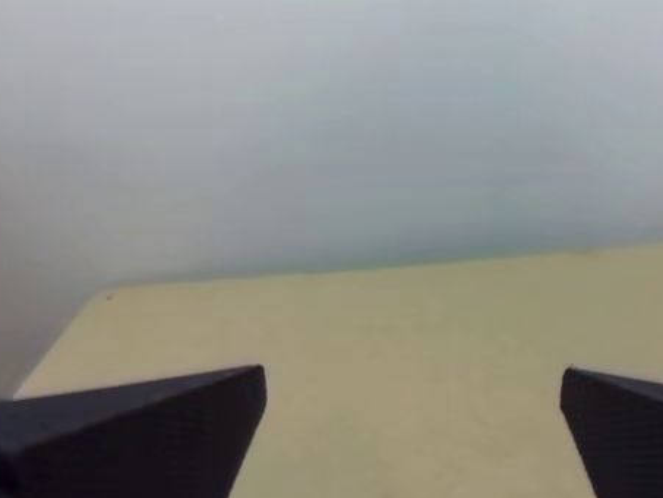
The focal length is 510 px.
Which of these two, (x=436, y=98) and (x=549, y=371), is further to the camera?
(x=436, y=98)

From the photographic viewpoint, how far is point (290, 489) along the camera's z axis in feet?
0.761

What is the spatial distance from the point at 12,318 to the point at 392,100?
0.577 meters

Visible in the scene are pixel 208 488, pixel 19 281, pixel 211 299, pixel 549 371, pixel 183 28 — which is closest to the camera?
pixel 208 488

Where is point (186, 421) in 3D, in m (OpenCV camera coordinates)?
(-0.025, 0.028, 0.078)

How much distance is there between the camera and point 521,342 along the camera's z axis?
343 millimetres

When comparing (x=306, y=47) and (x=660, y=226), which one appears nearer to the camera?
(x=306, y=47)

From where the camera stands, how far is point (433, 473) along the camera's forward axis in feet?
0.763

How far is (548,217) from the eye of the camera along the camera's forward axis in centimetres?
62.2

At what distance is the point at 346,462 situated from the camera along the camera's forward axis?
0.249 m

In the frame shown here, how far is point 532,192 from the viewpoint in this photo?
0.610m

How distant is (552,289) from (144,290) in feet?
1.262

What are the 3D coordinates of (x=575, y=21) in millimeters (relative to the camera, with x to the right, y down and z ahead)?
(301, -294, 541)

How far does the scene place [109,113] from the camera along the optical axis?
21.05 inches

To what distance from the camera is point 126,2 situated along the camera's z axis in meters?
0.497

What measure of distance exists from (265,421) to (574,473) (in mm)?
175

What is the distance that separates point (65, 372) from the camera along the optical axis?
33.8 cm

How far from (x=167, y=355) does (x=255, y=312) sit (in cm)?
8.8

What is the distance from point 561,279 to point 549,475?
259mm

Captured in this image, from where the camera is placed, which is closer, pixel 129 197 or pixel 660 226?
pixel 129 197

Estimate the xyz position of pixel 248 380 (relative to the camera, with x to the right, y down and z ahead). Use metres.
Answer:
(-0.018, 0.027, 0.101)

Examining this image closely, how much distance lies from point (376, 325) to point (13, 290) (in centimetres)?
50.6

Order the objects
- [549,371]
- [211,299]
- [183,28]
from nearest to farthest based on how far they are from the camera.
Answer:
[549,371], [211,299], [183,28]
